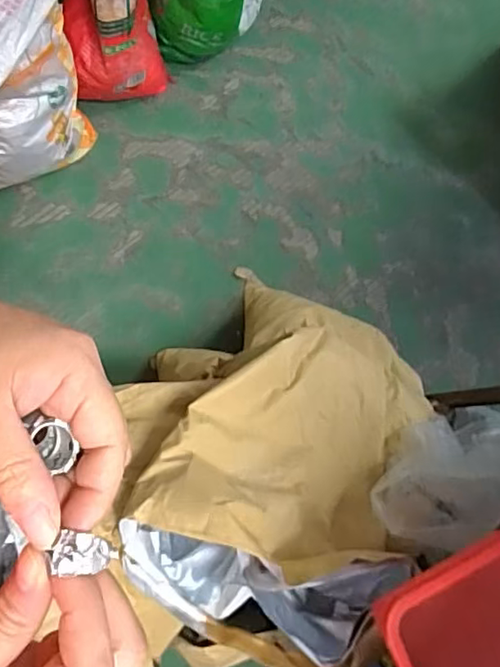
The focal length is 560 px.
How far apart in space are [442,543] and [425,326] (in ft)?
2.317

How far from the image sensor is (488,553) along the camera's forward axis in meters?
0.674

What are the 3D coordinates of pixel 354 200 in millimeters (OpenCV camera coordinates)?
(237, -358, 1493)

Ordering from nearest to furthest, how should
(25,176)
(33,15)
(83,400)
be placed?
(83,400), (33,15), (25,176)

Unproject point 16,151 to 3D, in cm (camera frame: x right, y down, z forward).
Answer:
(-51.3, -40.3, 109.2)

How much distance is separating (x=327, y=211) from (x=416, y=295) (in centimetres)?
29.4

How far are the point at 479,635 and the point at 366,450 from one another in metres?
0.294

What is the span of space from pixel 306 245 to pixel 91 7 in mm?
748

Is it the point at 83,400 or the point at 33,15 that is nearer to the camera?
the point at 83,400

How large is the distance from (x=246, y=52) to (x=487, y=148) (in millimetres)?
700

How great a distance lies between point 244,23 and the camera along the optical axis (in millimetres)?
1266

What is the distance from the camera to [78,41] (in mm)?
1133

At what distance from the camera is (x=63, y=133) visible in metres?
1.165

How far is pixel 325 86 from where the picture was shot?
1.529 m

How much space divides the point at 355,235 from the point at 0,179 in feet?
2.884

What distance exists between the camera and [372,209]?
4.922 feet

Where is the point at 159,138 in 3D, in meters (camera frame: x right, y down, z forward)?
(-0.244, -0.510, 1.360)

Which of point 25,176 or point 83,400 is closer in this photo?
point 83,400

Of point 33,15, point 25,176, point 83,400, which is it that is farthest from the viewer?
point 25,176

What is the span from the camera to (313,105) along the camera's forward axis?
4.935ft

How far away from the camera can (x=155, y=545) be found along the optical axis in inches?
28.86

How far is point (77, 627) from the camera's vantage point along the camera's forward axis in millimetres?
197
